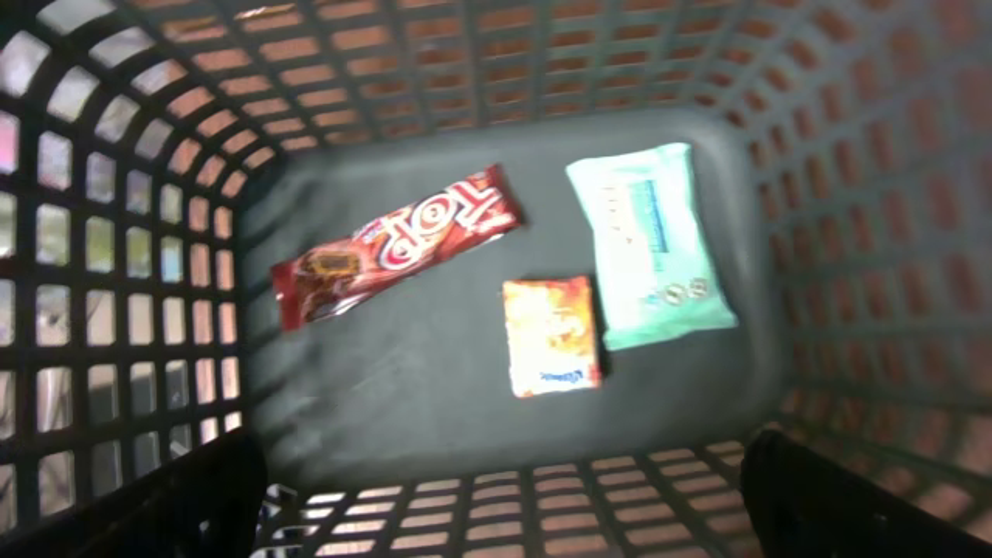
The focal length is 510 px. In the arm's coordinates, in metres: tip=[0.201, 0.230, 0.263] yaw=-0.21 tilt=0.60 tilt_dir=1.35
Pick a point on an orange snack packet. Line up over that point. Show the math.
Orange snack packet: pixel (549, 304)
Spot straight below the gripper: (494, 383)
Error right in the picture ~ 0.033 m
Error up in the picture ~ 0.050 m
Picture right, in the arm's axes = (cos(yaw), sin(yaw)) = (cos(-0.21), sin(-0.21)) = (0.978, -0.208)
Picture up, in the arm's axes = (-sin(yaw), cos(yaw)) = (0.208, 0.978)
Move = error right * picture right + error up * picture up = 0.033 * (0.978, -0.208) + 0.050 * (0.208, 0.978) = (0.043, 0.042) m
Target = tip + move = (0.201, 0.230) + (0.043, 0.042) = (0.244, 0.272) m
Length of the move = sqrt(0.043**2 + 0.042**2) = 0.060 m
Lined up before the move (within 0.02 m)? 0.060 >= 0.02, so no
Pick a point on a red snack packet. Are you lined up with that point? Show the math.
Red snack packet: pixel (462, 217)
Spot straight below the gripper: (494, 383)
Error right in the picture ~ -0.022 m
Error up in the picture ~ 0.108 m
Picture right, in the arm's axes = (cos(yaw), sin(yaw)) = (cos(-0.21), sin(-0.21)) = (0.978, -0.208)
Picture up, in the arm's axes = (-sin(yaw), cos(yaw)) = (0.208, 0.978)
Move = error right * picture right + error up * picture up = -0.022 * (0.978, -0.208) + 0.108 * (0.208, 0.978) = (0.001, 0.110) m
Target = tip + move = (0.201, 0.230) + (0.001, 0.110) = (0.202, 0.340) m
Length of the move = sqrt(0.001**2 + 0.110**2) = 0.110 m
Lined up (within 0.02 m)? 0.110 >= 0.02, so no
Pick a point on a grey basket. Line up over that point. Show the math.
Grey basket: pixel (225, 126)
Spot straight below the gripper: (494, 383)
Error right in the picture ~ -0.163 m
Error up in the picture ~ 0.152 m
Picture right, in the arm's axes = (cos(yaw), sin(yaw)) = (cos(-0.21), sin(-0.21)) = (0.978, -0.208)
Picture up, in the arm's axes = (-sin(yaw), cos(yaw)) = (0.208, 0.978)
Move = error right * picture right + error up * picture up = -0.163 * (0.978, -0.208) + 0.152 * (0.208, 0.978) = (-0.128, 0.183) m
Target = tip + move = (0.201, 0.230) + (-0.128, 0.183) = (0.073, 0.413) m
Length of the move = sqrt((-0.128)**2 + 0.183**2) = 0.223 m
Lined up before the move (within 0.02 m)? 0.223 >= 0.02, so no
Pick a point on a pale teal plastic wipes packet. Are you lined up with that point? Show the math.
Pale teal plastic wipes packet: pixel (659, 287)
Spot straight below the gripper: (494, 383)
Error right in the picture ~ 0.105 m
Error up in the picture ~ 0.062 m
Picture right, in the arm's axes = (cos(yaw), sin(yaw)) = (cos(-0.21), sin(-0.21)) = (0.978, -0.208)
Picture up, in the arm's axes = (-sin(yaw), cos(yaw)) = (0.208, 0.978)
Move = error right * picture right + error up * picture up = 0.105 * (0.978, -0.208) + 0.062 * (0.208, 0.978) = (0.116, 0.039) m
Target = tip + move = (0.201, 0.230) + (0.116, 0.039) = (0.317, 0.269) m
Length of the move = sqrt(0.116**2 + 0.039**2) = 0.122 m
Lined up (within 0.02 m)? 0.122 >= 0.02, so no
